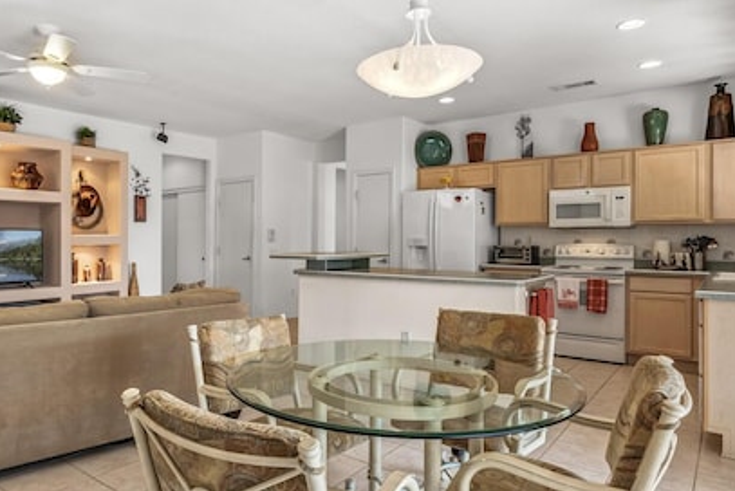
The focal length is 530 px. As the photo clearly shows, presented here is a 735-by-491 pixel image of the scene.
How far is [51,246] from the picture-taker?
5250mm

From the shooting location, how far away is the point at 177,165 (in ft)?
25.8

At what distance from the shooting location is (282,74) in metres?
4.60

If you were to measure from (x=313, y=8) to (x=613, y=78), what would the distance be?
309 cm

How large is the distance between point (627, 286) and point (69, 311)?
470 centimetres

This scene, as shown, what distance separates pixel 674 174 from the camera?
518 cm

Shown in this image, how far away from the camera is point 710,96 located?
531 centimetres

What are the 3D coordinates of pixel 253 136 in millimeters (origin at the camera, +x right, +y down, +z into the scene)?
(-1571, -1489, 7033)

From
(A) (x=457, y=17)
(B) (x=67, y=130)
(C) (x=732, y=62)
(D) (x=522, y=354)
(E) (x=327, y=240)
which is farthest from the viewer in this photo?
(E) (x=327, y=240)

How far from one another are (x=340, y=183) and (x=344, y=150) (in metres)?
0.87

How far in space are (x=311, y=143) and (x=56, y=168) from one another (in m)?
3.65

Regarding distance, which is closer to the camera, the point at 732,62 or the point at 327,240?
the point at 732,62

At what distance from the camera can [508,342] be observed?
2.29 m

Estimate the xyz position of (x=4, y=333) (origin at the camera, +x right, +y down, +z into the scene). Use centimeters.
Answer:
(-171, 41, 231)

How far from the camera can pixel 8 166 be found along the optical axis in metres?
5.19

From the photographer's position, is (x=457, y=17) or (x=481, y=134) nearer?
(x=457, y=17)

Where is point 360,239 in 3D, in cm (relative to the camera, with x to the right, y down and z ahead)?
(-12, -8, 660)

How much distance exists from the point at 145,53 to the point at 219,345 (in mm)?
2859

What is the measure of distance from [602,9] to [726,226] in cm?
287

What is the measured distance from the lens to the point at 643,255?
18.3ft

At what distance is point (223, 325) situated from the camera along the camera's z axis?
2.21 meters

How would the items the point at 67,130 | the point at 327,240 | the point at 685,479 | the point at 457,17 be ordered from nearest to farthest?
1. the point at 685,479
2. the point at 457,17
3. the point at 67,130
4. the point at 327,240
